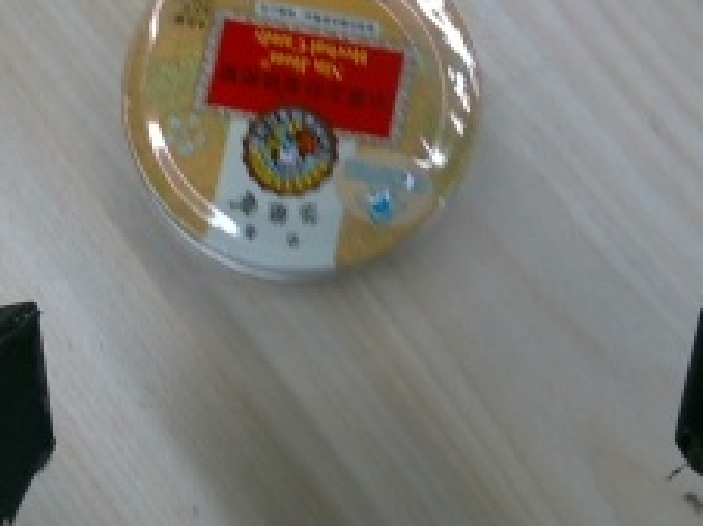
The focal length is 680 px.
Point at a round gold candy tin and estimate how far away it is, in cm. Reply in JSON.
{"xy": [303, 70], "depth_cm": 13.2}
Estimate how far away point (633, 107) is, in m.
0.155
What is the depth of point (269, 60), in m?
0.132
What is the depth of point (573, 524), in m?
0.146
